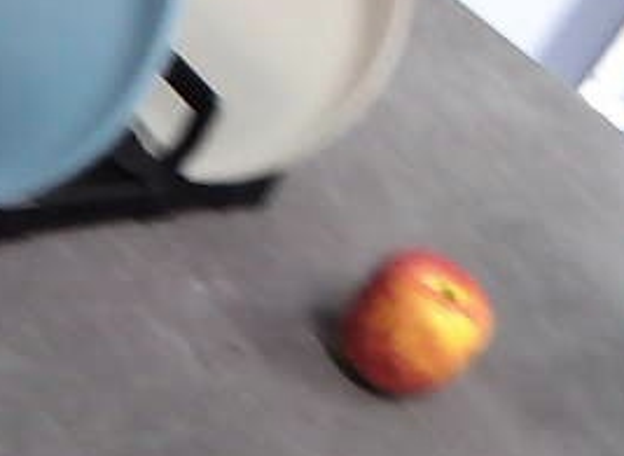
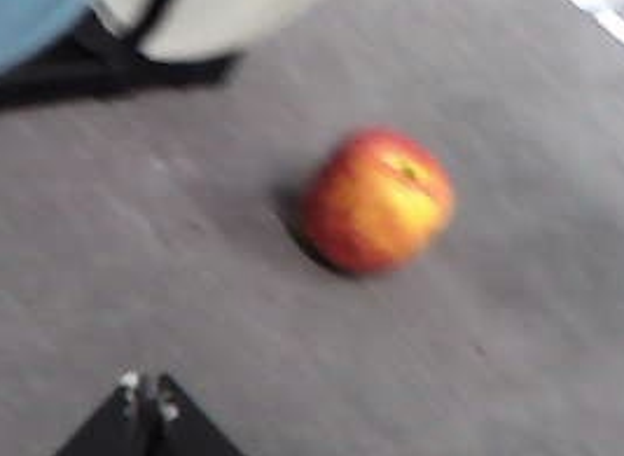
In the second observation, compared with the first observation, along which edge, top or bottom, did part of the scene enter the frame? bottom
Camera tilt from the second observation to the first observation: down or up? up
